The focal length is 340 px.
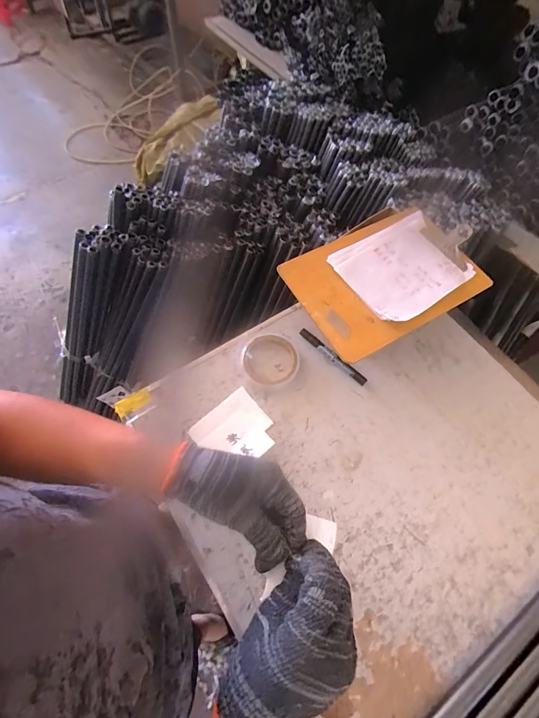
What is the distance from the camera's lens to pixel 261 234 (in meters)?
0.814

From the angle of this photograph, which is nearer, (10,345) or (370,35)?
(370,35)

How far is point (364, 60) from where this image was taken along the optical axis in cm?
82.9

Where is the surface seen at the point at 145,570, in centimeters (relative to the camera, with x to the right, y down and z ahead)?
(-11.9, 20.3, 32.5)

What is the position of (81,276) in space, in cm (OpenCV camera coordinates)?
(-44.1, -19.3, 79.6)

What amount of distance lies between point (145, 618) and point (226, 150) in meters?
0.965

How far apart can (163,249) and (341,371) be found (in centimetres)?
47.9

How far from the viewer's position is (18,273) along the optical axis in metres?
1.575

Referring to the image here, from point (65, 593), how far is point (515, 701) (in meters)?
0.510

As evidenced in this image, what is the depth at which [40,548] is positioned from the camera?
211 mm

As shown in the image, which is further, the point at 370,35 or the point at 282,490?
the point at 370,35

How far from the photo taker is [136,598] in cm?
30.0

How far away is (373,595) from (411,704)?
11.2 cm

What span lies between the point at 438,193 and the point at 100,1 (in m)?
2.473

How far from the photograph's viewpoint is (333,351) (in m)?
0.582

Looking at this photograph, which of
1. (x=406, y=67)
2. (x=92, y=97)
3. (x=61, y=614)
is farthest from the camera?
(x=92, y=97)

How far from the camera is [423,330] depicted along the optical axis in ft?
1.999

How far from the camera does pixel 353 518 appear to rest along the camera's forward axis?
0.480m

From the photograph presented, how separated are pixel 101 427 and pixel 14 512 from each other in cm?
12.1

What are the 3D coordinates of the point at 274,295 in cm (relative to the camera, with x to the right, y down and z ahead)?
(1.2, -16.9, 90.8)

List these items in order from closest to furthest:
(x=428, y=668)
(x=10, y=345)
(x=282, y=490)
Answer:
(x=282, y=490)
(x=428, y=668)
(x=10, y=345)

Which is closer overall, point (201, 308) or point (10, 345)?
point (201, 308)

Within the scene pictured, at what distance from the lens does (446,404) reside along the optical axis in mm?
568
